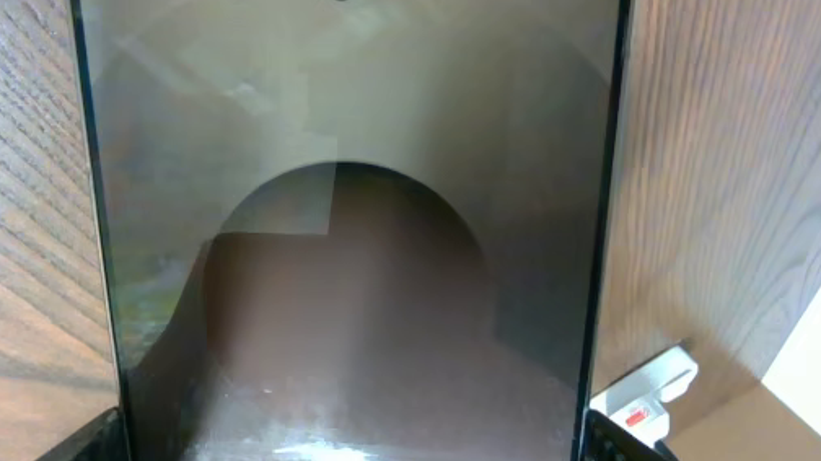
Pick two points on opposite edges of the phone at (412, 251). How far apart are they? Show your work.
Physical size ≈ 7.6 cm
Endpoints: (101, 251), (601, 251)
Size in pixels = 601 - 101 = 500 px
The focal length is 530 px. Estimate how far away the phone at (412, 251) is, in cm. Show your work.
Distance from the camera = focal length · physical size / size in pixels = 530 · 7.6 / 500 = 8.1 cm
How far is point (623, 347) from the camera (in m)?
0.47
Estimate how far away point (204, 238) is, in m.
0.08
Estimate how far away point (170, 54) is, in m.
0.07
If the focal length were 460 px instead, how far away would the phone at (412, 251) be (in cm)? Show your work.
Distance from the camera = focal length · physical size / size in pixels = 460 · 7.6 / 500 = 7.0 cm
